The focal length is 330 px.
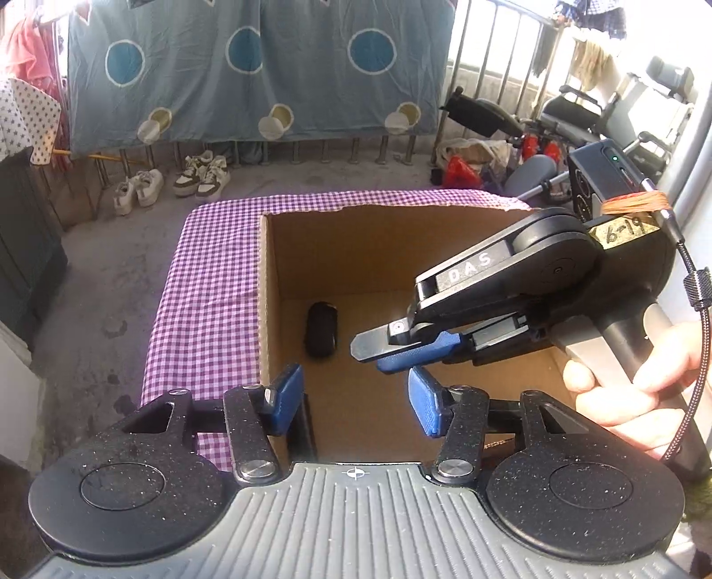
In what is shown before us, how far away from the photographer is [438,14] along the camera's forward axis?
967mm

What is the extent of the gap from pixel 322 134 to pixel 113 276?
999 mm

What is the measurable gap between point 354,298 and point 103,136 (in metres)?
1.441

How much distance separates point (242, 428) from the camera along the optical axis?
76mm

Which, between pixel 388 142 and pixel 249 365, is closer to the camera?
pixel 249 365

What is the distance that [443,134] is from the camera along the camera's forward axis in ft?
4.777

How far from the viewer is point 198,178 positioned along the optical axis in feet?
3.869

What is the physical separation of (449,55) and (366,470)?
1.577 metres

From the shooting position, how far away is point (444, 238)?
310 millimetres

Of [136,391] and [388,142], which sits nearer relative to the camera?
[136,391]

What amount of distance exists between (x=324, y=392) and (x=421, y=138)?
1.486m

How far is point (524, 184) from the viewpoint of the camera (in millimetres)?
915

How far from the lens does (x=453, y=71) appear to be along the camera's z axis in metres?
1.199

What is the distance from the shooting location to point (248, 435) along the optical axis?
7.3 cm

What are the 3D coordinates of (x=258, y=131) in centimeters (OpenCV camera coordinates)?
(-41.3, -67.7, 123.6)

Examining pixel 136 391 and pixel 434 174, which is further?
pixel 434 174

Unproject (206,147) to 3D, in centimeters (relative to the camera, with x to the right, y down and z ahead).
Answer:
(-64.8, -62.9, 123.0)

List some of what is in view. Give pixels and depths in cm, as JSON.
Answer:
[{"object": "cardboard box", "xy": [264, 285], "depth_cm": 20.4}, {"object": "purple checked cloth", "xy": [209, 290], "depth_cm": 33.1}]
